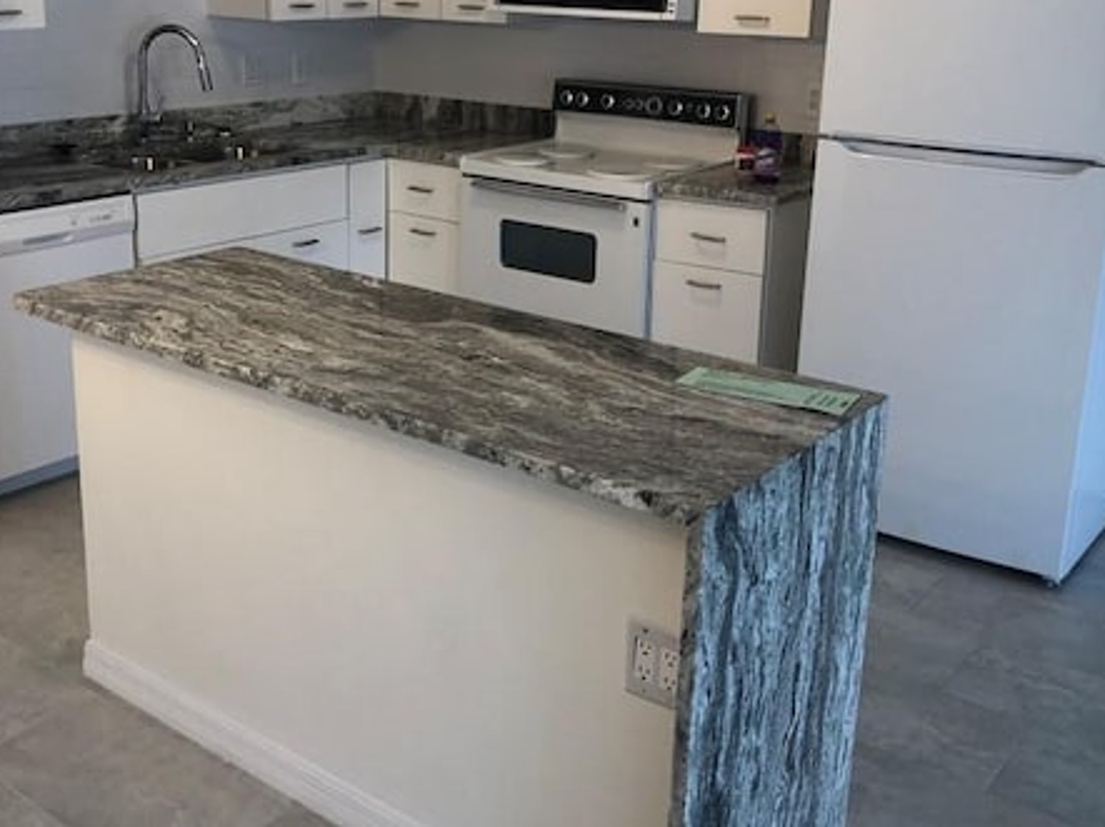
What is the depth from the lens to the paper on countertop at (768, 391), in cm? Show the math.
Edges: (679, 376), (854, 406)
True size across the view ≈ 29.9 cm
Size in the image = √((854 − 679)² + (406 − 376)²) = 178 px
Focal length ≈ 1300 px
Depth = focal length × true size ÷ size in the image = 1300 × 29.9 ÷ 178 = 218.4 cm
